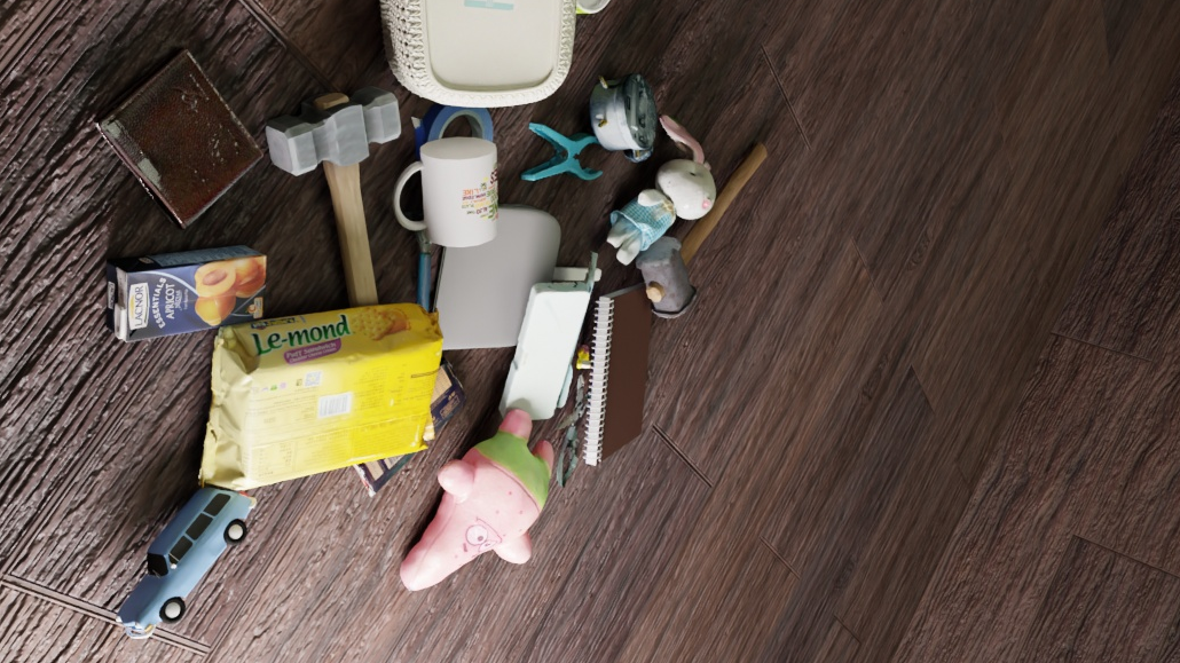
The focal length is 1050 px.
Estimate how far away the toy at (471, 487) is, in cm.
121.4
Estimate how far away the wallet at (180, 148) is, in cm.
85.9
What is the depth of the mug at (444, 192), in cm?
103.6
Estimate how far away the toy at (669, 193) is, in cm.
130.4
